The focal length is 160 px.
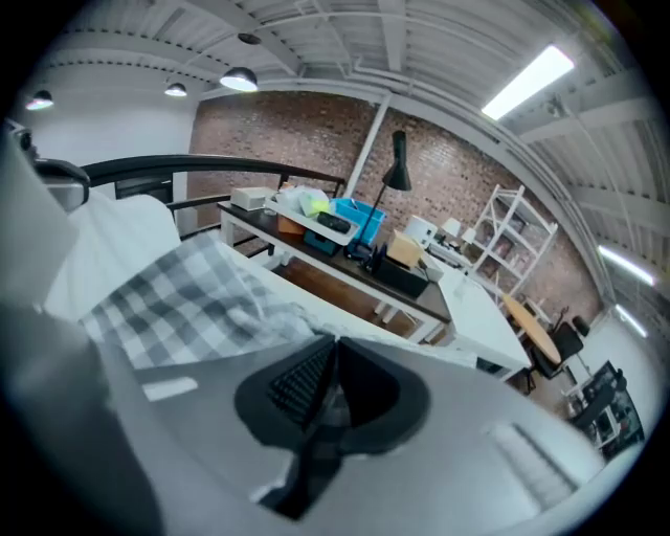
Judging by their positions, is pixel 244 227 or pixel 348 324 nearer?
pixel 348 324

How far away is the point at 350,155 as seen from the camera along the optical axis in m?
2.351

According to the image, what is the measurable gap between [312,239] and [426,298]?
522mm

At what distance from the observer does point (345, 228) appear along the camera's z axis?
601 millimetres

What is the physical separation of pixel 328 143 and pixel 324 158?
0.885 feet

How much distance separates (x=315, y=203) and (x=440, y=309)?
2.139 feet

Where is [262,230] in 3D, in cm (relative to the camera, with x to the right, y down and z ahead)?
(-32.6, -13.5, 65.0)

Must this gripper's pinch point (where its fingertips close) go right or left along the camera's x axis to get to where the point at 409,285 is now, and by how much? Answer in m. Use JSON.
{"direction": "right", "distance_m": 0.280}

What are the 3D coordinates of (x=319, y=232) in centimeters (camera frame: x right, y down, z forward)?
(-6.0, -10.3, 56.0)

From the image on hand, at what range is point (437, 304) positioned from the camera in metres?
0.580

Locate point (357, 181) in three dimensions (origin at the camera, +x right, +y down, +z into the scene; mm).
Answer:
(351, -1345, 2480)

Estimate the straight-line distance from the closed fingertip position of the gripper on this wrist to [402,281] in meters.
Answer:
0.517

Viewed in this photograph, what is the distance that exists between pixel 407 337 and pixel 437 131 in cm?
286.4

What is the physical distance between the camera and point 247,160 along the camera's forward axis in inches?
30.36

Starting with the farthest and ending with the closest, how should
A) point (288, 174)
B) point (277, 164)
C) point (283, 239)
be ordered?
1. point (288, 174)
2. point (277, 164)
3. point (283, 239)

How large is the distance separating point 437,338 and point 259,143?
4.577 m

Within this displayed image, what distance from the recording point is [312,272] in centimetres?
175.1

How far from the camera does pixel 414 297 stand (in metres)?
0.561

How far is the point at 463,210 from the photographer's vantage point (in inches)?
81.74

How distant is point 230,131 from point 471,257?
19.331 feet

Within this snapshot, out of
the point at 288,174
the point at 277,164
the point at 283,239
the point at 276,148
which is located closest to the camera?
the point at 283,239

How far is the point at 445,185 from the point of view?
204.3 cm

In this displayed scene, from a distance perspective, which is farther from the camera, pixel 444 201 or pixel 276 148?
pixel 276 148

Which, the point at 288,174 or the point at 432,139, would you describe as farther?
the point at 432,139

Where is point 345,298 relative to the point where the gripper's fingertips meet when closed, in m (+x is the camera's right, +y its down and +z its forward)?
(0.102, 0.326, 1.471)

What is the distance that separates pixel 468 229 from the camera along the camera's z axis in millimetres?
1713

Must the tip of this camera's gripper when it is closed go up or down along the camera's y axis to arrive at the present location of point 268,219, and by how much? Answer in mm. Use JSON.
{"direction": "up", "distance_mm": 258}
